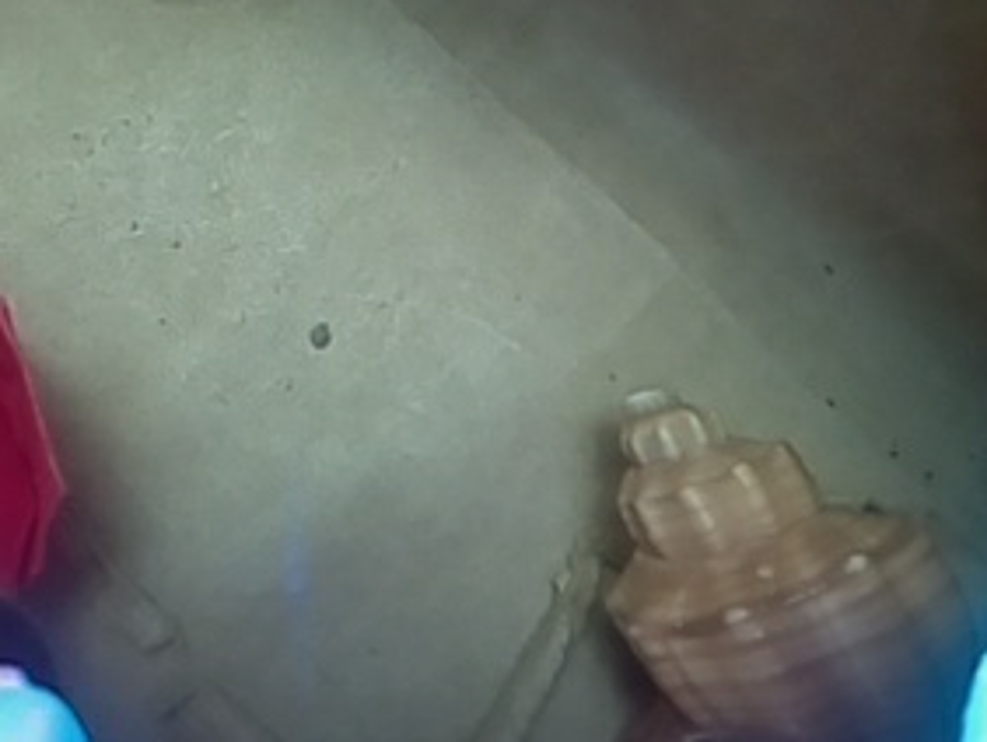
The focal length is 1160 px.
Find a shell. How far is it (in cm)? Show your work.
Pixel: (771, 603)
Edges: (629, 543), (930, 659)
Span in the image = √((930 − 629)² + (659 − 543)²) = 323 px
Real span ≈ 2.7 cm
Depth = focal length × real span ÷ span in the image = 1160 × 2.7 ÷ 323 = 9.7 cm
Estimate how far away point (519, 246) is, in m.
0.125
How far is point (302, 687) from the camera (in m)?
0.115
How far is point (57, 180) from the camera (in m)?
0.120
